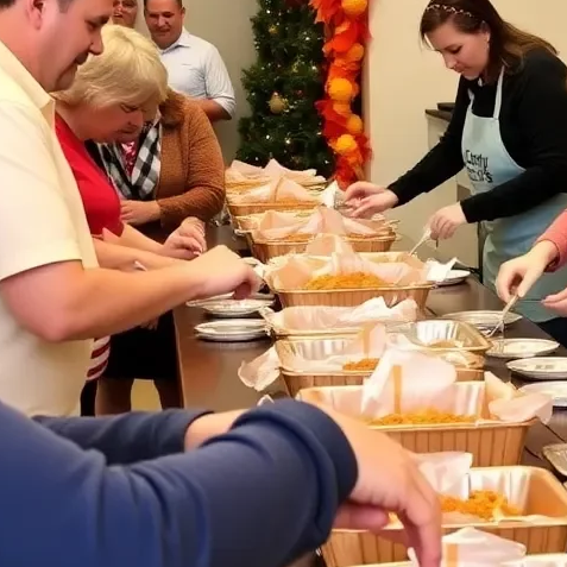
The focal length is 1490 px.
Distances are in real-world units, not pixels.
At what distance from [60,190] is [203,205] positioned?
252 cm

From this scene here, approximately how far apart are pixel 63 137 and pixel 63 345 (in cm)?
108

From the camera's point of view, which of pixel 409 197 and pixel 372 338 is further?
pixel 409 197

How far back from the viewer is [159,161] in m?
4.56

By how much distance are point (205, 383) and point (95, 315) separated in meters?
0.82

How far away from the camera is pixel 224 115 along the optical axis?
23.1 feet

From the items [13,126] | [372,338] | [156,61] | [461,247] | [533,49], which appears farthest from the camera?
[461,247]

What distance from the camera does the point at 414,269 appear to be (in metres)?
3.48

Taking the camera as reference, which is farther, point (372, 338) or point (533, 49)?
point (533, 49)

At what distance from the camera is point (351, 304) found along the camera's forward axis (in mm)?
3271

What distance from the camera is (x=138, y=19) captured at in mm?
7730

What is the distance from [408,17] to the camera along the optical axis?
6255mm

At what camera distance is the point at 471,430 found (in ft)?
6.77

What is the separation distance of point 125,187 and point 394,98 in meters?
2.07

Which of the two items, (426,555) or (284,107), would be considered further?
(284,107)

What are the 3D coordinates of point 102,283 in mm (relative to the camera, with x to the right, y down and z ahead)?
(-251, 0, 2079)

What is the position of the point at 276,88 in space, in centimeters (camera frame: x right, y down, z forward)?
(-3, -96, 736)

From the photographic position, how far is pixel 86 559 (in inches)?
32.5

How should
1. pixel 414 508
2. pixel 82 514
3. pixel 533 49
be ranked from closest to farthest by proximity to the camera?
pixel 82 514 < pixel 414 508 < pixel 533 49

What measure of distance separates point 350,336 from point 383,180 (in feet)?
11.8

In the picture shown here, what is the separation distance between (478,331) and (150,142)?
1.83 metres

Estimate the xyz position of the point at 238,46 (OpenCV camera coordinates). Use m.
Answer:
(-0.24, -1.26, 7.93)

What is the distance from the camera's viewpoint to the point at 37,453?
85 cm
